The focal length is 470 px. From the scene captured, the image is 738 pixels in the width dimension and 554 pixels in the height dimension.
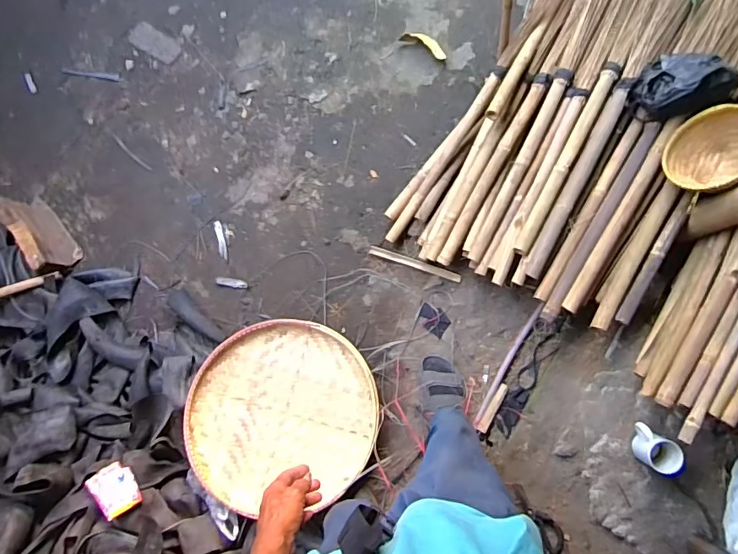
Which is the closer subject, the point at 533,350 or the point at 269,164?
the point at 533,350

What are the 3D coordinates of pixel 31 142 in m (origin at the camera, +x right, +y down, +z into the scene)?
(-1.110, -0.443, 1.550)

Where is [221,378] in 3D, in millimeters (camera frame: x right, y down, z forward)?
(-428, 296, 1369)

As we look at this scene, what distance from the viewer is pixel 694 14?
1.177 m

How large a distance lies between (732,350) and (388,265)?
864 mm

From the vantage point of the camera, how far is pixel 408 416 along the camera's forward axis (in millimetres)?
1341

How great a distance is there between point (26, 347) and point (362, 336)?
3.180 ft

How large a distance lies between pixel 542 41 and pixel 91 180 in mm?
1445

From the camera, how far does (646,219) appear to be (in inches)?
45.35

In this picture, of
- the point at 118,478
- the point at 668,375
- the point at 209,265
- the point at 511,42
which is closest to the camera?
the point at 668,375

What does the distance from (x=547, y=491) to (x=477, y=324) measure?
0.468 metres

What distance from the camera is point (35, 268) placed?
138.9cm

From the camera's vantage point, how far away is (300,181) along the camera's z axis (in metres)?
1.533

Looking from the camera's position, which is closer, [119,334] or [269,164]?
[119,334]

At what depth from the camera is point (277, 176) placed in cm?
155.8

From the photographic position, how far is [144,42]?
1624 mm

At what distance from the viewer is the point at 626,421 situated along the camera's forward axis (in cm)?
120.3

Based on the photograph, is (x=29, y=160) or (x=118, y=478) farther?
(x=29, y=160)

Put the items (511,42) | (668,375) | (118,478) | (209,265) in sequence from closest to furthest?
1. (668,375)
2. (118,478)
3. (511,42)
4. (209,265)

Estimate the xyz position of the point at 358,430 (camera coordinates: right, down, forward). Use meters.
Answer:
(-0.030, 0.435, 1.336)

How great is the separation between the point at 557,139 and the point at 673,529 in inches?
40.29

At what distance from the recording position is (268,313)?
1.453 metres

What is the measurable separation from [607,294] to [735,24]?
711 millimetres
